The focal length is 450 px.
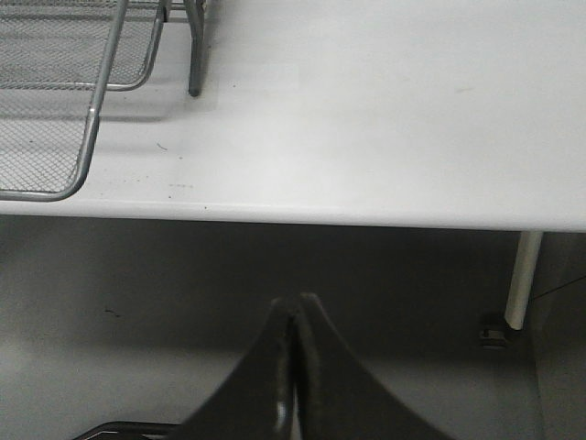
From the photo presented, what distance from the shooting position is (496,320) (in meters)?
1.01

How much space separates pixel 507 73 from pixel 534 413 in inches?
31.92

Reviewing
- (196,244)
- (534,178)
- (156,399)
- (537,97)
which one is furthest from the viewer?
(196,244)

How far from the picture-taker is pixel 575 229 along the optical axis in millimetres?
367

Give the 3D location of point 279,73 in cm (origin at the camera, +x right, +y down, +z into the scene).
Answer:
(-1.0, -12.7, 42.5)

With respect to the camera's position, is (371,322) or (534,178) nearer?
(534,178)

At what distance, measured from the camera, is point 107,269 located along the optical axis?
1096 mm

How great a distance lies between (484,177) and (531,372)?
2.567 ft

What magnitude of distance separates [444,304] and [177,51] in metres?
0.84

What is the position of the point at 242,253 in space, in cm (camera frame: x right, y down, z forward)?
(-11.6, 10.6, 108.7)

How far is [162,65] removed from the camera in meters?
0.43

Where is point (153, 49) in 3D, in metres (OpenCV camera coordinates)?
(-0.109, -0.128, 0.363)

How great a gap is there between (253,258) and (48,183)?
71.4 centimetres

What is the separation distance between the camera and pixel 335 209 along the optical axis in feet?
1.23

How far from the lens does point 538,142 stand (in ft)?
1.27

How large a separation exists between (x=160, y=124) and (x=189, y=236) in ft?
2.36

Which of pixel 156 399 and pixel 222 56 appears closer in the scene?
pixel 222 56

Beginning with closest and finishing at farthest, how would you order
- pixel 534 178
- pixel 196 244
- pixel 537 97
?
pixel 534 178, pixel 537 97, pixel 196 244

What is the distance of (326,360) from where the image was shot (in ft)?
0.26

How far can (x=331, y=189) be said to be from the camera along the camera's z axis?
0.38 m

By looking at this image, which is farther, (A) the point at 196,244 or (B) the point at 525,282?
(A) the point at 196,244

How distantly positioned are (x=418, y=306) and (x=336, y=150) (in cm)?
74.1

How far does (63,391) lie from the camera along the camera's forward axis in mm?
1004
